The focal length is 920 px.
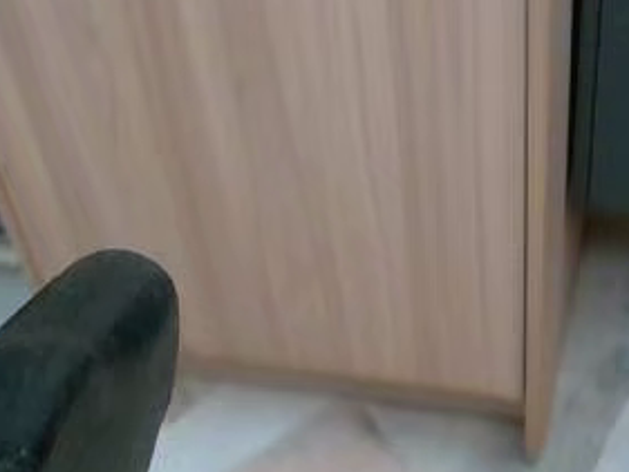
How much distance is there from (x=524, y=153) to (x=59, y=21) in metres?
0.417

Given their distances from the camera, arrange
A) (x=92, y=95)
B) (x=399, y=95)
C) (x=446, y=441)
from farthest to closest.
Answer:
1. (x=446, y=441)
2. (x=92, y=95)
3. (x=399, y=95)

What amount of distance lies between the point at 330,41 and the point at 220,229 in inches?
9.78

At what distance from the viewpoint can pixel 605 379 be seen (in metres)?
1.033

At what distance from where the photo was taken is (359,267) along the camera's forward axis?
2.843 ft

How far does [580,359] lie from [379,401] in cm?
25.1

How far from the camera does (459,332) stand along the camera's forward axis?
2.871 ft

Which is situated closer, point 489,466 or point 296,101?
point 296,101

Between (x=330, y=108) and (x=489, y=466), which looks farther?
(x=489, y=466)

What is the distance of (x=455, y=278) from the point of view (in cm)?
83.6

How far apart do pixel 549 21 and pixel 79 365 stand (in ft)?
2.170

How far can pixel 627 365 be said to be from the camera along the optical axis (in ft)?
3.429

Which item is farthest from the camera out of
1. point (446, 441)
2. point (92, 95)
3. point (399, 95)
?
point (446, 441)

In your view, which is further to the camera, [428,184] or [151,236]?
[151,236]

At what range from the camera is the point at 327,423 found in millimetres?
1033

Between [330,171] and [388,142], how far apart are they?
67mm

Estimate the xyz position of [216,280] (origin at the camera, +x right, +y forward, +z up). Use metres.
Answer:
(-0.100, 0.945, -0.047)

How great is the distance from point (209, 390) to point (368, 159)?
17.34 inches

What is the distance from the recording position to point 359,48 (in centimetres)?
72.6

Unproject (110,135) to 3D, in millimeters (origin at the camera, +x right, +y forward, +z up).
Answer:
(-189, 873, 94)

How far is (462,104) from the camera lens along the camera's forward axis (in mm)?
724

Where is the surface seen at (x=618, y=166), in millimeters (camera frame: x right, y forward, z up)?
(309, 892, 70)

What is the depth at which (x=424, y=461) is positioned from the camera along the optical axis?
96.7 cm
